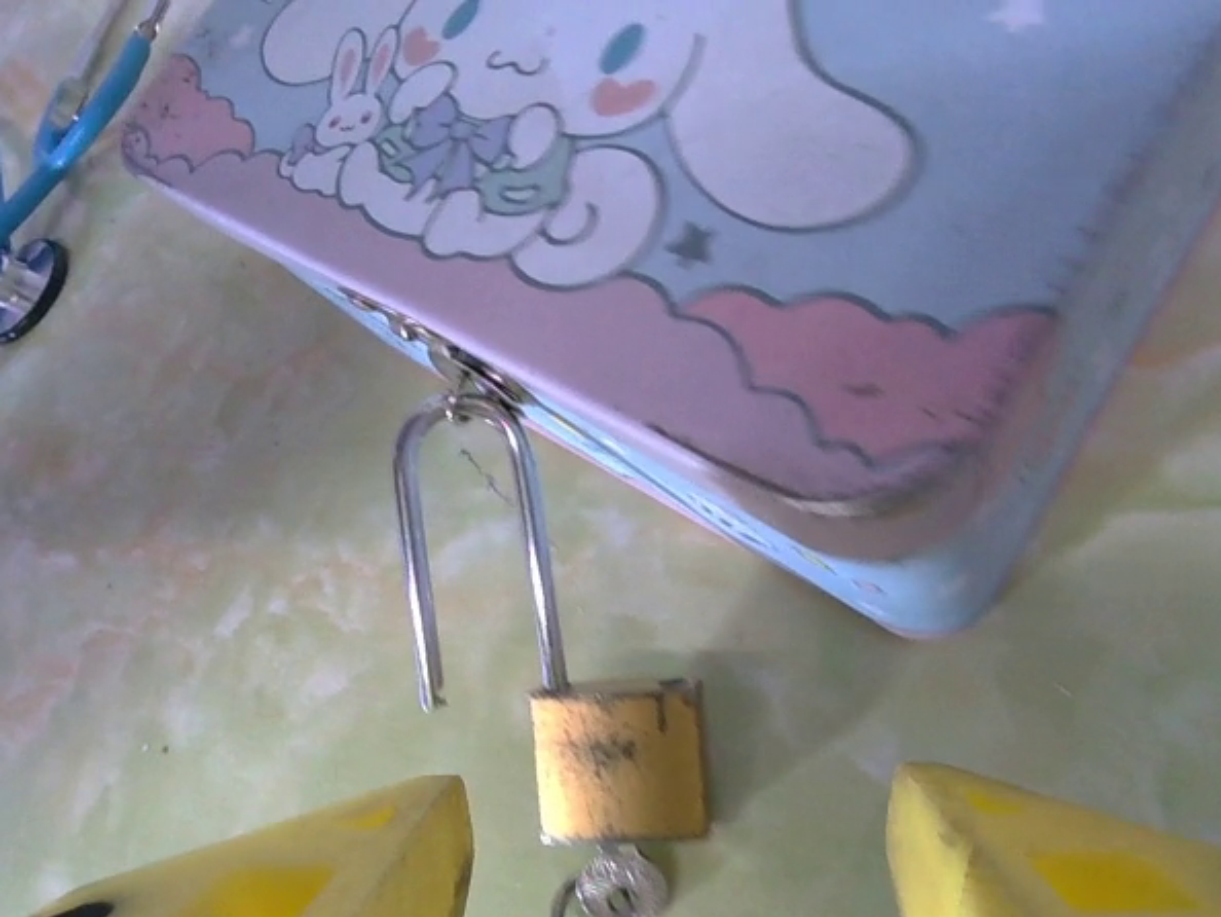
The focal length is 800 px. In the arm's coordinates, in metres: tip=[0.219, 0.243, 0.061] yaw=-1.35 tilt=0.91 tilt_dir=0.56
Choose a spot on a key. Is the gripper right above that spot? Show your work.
Key: at (607, 897)
Spot straight below the gripper: (797, 816)
Gap right in the image ≈ -0.037 m
Gap up in the image ≈ -0.012 m
Image right, in the arm's axes = (cos(yaw), sin(yaw)) = (cos(-1.35), sin(-1.35)) = (0.219, -0.976)
Image up, in the arm's axes = (-sin(yaw), cos(yaw)) = (0.976, 0.219)
Move = gap right * image right + gap up * image up = -0.037 * (0.219, -0.976) + (-0.012) * (0.976, 0.219) = (-0.020, 0.033) m
Target = tip + move = (0.219, 0.243) + (-0.020, 0.033) = (0.199, 0.276) m
Length of the move = sqrt((-0.020)^2 + 0.033^2) = 0.039 m
Lined up (within 0.02 m)? 0.039 >= 0.02, so no
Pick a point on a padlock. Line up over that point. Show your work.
Padlock: at (619, 763)
Spot straight below the gripper: (797, 816)
Gap right in the image ≈ -0.026 m
Gap up in the image ≈ 0.009 m
Image right, in the arm's axes = (cos(yaw), sin(yaw)) = (cos(-1.35), sin(-1.35)) = (0.219, -0.976)
Image up, in the arm's axes = (-sin(yaw), cos(yaw)) = (0.976, 0.219)
Move = gap right * image right + gap up * image up = -0.026 * (0.219, -0.976) + 0.009 * (0.976, 0.219) = (0.003, 0.027) m
Target = tip + move = (0.219, 0.243) + (0.003, 0.027) = (0.222, 0.270) m
Length of the move = sqrt(0.003^2 + 0.027^2) = 0.027 m
Lined up before moving (within 0.02 m)? 0.027 >= 0.02, so no
